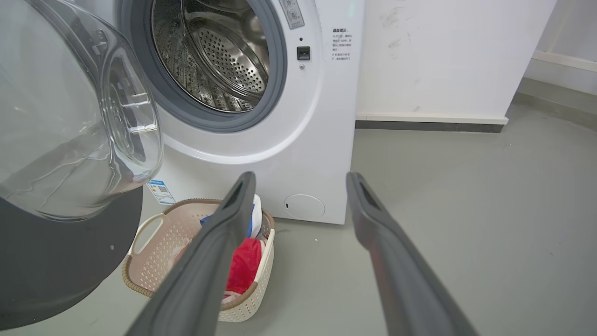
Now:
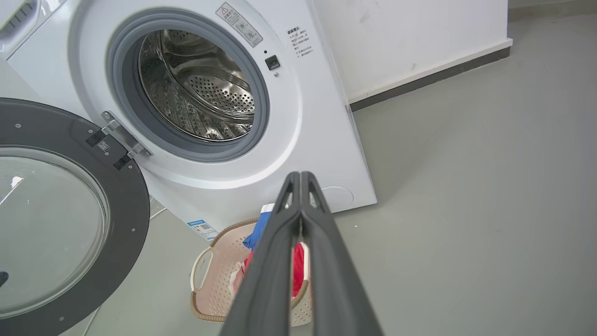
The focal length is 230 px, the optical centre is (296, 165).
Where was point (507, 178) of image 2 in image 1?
[465, 241]
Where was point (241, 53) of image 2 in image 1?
[276, 30]
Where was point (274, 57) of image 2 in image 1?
[307, 48]
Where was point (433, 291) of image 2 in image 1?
[370, 326]
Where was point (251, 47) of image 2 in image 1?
[288, 28]
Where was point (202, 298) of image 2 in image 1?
[136, 265]
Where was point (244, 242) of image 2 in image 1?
[201, 221]
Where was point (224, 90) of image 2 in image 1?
[232, 57]
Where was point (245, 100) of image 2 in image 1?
[250, 75]
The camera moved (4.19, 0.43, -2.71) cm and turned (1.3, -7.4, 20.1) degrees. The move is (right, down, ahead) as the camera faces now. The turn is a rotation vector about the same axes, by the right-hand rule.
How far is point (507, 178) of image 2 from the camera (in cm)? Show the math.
Same point in image 1: (465, 241)
Lens distortion: too large to triangulate
Depth by eye: about 57.7 cm
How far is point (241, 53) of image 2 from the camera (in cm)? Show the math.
Same point in image 1: (276, 30)
Lens distortion: small
With the camera's turn undone = (276, 30) rotated by (-1.3, 7.4, -20.1) degrees = (262, 48)
Shift in x = 262 - 241 = 21 px
Pixels from centre = 262 - 296 = -34 px
Depth = (focal length * move right - pixels from centre * move ahead) / shift = (230 * 4.19 - (-34) * (-2.71)) / 21 = (963.7 - 92.14) / 21 = 871.56 / 21 = 41.5 cm
